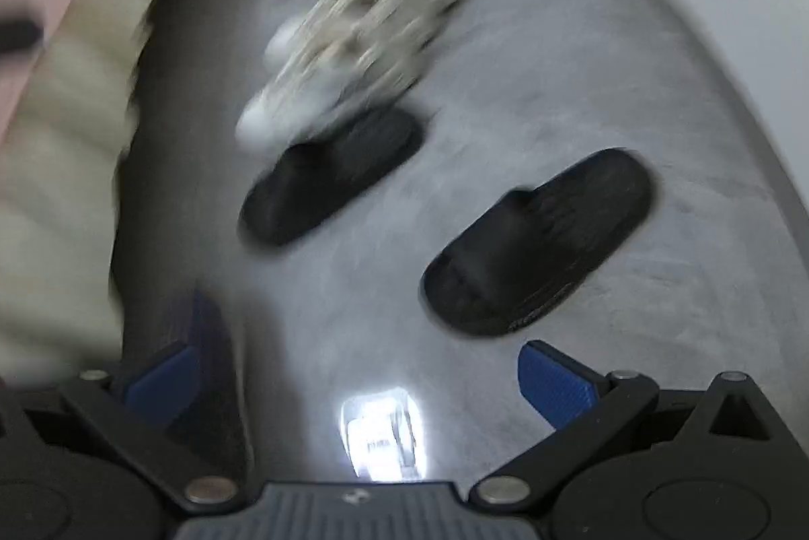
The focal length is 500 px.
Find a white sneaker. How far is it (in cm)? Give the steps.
Pixel: (341, 75)
Edge pixels: (306, 48), (341, 122)
Size in pixels = sqrt((341 - 306)^2 + (122 - 48)^2) = 82 px
Physical size ≈ 11.6 cm
Depth = focal length * physical size / size in pixels = 500 * 11.6 / 82 = 70.7 cm
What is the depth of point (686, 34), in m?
0.54
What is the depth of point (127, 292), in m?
0.80
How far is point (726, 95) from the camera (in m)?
0.49
